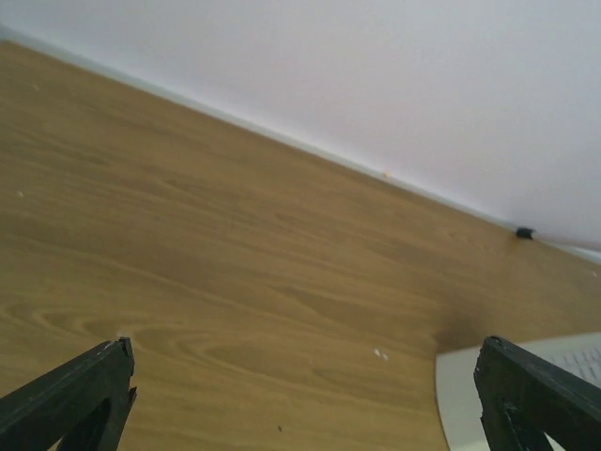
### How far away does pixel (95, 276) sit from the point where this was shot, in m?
Estimated at 0.30 m.

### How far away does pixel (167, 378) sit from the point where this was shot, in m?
Estimated at 0.28 m.

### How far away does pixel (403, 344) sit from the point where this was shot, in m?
Estimated at 0.39 m.

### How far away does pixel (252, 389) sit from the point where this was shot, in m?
Estimated at 0.30 m.

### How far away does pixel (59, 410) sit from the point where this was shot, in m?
Estimated at 0.07 m.

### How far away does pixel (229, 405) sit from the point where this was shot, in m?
Estimated at 0.29 m.

